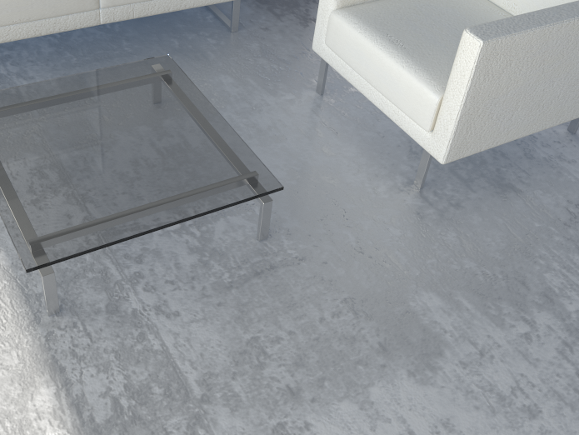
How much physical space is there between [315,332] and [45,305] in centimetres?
70

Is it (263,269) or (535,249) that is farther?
(535,249)

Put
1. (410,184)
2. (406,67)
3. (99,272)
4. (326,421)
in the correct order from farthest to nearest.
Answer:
(410,184), (406,67), (99,272), (326,421)

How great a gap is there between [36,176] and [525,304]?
1.41 meters

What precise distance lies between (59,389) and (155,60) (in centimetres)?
120

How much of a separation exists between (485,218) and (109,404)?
130 cm

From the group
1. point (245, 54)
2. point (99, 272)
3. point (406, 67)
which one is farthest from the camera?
point (245, 54)

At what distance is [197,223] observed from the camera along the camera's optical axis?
221 cm

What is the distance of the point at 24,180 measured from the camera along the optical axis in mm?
1986

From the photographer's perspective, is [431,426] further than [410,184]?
No

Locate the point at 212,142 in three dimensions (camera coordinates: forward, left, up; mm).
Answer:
(2201, 232, 226)

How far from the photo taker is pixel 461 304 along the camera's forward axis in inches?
82.7

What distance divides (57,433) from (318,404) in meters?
0.61

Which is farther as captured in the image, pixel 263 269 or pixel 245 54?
pixel 245 54

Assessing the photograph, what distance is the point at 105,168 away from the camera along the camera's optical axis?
2059 mm

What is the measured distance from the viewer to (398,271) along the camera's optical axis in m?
2.16

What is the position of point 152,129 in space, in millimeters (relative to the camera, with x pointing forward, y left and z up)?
(2214, 413, 266)

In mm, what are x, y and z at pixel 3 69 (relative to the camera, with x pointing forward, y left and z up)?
(2684, 1056, 546)

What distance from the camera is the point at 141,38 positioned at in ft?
9.68

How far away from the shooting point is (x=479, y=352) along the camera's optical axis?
6.50 feet

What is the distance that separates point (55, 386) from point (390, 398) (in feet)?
2.65

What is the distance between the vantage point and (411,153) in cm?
259

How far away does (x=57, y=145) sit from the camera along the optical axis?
2109mm
